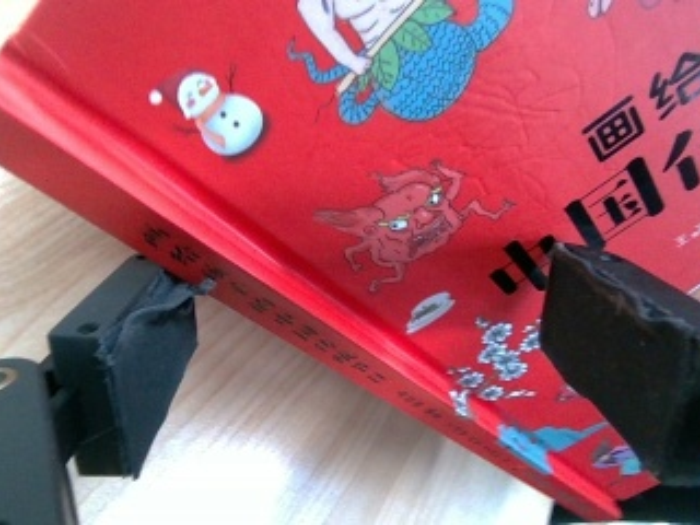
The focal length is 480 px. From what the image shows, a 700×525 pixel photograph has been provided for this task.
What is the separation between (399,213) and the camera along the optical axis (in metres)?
0.091

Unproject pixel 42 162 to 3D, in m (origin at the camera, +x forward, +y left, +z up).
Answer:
(0.070, 0.047, 0.015)

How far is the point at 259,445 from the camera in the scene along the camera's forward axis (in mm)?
164

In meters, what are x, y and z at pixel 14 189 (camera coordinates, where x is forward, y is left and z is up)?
(0.129, 0.096, 0.021)

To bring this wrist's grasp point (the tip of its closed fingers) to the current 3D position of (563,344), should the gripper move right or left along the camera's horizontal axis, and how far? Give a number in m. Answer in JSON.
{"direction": "right", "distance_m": 0.039}

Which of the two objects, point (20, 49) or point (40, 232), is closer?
point (20, 49)

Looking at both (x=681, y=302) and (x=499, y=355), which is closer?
(x=681, y=302)

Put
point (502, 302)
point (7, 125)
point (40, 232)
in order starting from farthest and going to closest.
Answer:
point (40, 232)
point (502, 302)
point (7, 125)

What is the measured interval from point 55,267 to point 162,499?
0.245ft

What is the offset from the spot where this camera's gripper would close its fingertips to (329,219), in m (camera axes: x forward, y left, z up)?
(-0.022, 0.007, 0.010)

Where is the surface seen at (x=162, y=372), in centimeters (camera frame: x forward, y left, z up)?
(8.0, 3.2, -1.9)

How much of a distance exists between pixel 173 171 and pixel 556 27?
67 mm

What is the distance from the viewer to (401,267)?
98 mm

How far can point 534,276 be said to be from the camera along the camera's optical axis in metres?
0.105

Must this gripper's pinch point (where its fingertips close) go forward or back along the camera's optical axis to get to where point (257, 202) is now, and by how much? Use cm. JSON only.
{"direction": "back", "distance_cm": 2.7}

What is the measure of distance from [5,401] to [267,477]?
12.2 cm

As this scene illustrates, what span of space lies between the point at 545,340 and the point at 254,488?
4.35 inches

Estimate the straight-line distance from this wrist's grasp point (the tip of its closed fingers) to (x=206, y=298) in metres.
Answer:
0.076

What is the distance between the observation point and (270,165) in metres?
0.082

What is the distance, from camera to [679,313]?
0.071 m

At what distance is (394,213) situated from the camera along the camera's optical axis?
91mm

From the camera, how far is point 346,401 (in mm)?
200

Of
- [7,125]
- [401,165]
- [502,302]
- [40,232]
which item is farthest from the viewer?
[40,232]

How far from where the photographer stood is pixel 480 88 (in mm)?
81

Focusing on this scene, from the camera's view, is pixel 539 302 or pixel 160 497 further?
pixel 160 497

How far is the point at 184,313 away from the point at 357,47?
5.5 centimetres

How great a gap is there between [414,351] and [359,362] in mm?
18
